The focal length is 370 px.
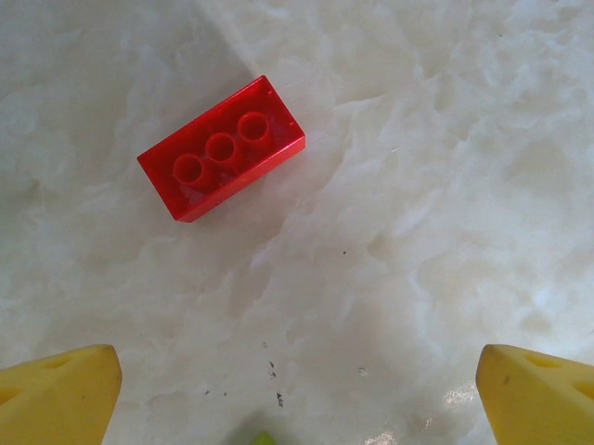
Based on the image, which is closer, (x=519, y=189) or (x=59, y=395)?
(x=59, y=395)

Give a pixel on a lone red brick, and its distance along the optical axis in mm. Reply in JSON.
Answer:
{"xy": [223, 148], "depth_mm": 155}

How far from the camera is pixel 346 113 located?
6.79 inches

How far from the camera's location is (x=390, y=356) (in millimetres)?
166

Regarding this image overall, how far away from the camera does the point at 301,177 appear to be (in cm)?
17.1

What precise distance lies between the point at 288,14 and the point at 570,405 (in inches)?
7.21

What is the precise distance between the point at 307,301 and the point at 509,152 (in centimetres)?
11.7

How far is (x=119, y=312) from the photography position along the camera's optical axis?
0.170 meters

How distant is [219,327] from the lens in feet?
0.553

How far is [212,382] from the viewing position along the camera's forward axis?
16.7 centimetres

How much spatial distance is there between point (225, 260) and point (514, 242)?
13.4 cm

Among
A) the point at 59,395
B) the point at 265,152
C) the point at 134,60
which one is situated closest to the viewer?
the point at 59,395

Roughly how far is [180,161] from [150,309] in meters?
0.071

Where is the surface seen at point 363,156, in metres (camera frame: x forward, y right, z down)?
(0.171, 0.031, -0.033)

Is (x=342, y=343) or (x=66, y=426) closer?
(x=66, y=426)

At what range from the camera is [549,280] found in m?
0.165

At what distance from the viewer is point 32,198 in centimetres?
17.5

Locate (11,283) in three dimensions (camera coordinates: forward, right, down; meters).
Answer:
(0.173, -0.137, 0.027)
